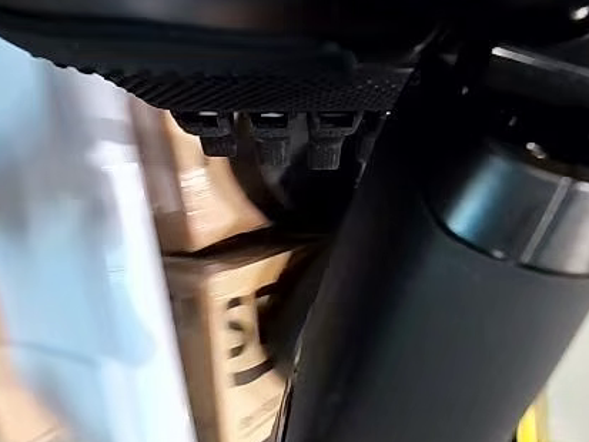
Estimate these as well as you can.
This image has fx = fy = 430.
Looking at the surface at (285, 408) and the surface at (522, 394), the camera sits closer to the surface at (522, 394).
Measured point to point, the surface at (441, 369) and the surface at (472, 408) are 0.9 cm apart.
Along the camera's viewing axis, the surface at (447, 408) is 6.4 cm out.
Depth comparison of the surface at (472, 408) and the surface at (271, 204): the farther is the surface at (271, 204).
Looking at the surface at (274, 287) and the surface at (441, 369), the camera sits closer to the surface at (441, 369).
